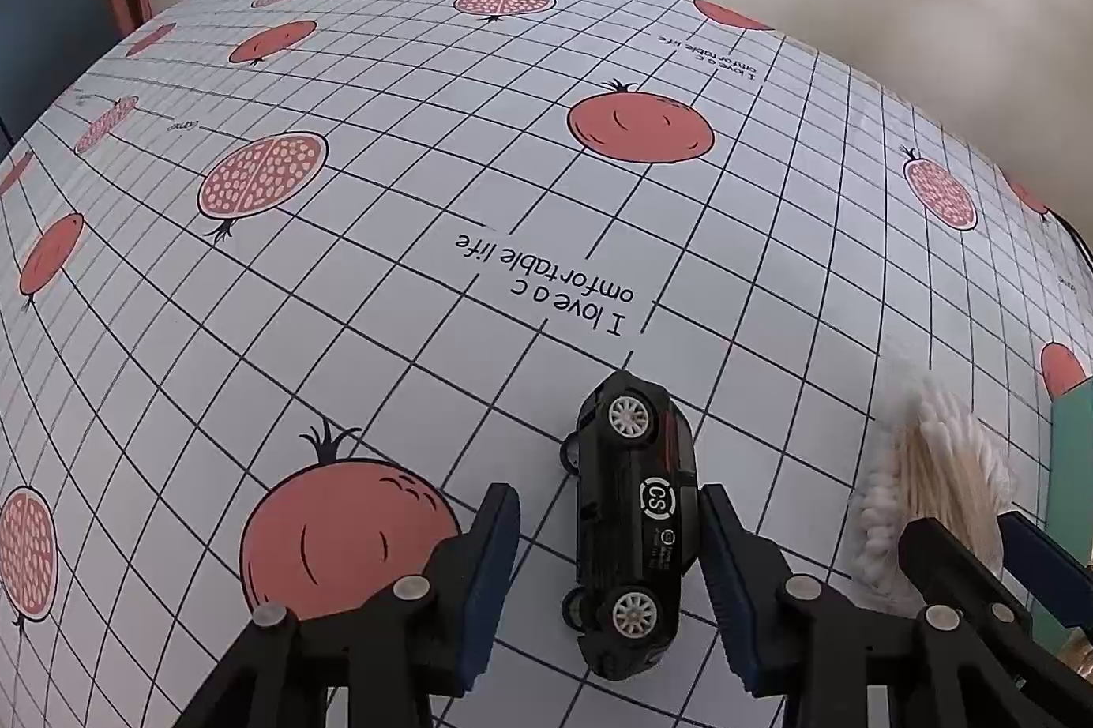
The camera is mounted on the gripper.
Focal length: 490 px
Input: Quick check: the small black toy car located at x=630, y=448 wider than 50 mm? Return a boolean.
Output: false
